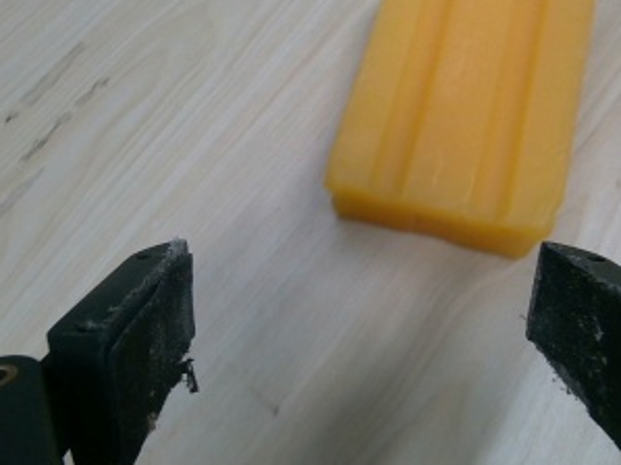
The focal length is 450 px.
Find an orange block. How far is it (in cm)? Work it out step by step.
Location: (449, 165)
Endpoints: (355, 84), (571, 127)
Size in pixels = sqrt((571 - 355)^2 + (127 - 84)^2) = 220 px
Actual size: about 6.8 cm
Distance = focal length * actual size / size in pixels = 450 * 6.8 / 220 = 13.9 cm
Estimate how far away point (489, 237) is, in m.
0.139
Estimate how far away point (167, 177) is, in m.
0.183
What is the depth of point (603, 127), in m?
0.165
